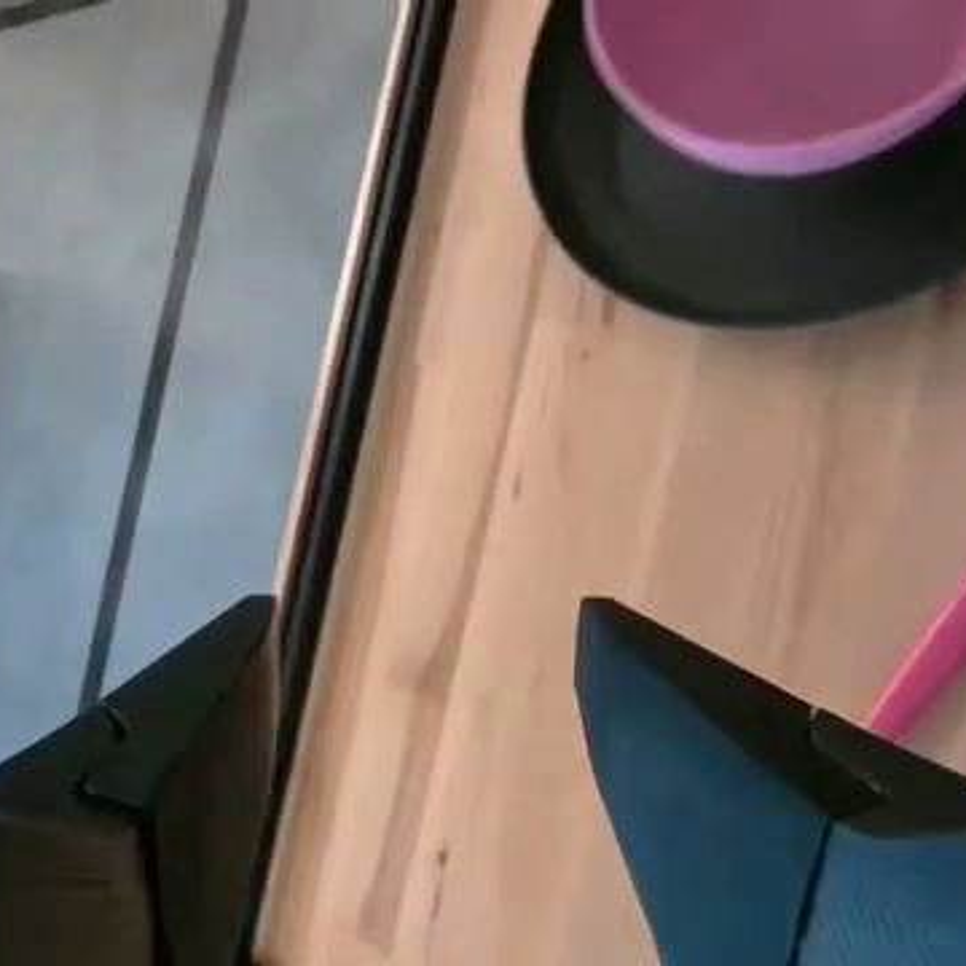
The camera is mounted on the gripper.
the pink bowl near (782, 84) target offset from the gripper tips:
16.0 cm right, 9.2 cm up and 29.2 cm forward
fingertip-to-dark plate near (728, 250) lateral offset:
15.2 cm right
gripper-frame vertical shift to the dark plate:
2.4 cm up
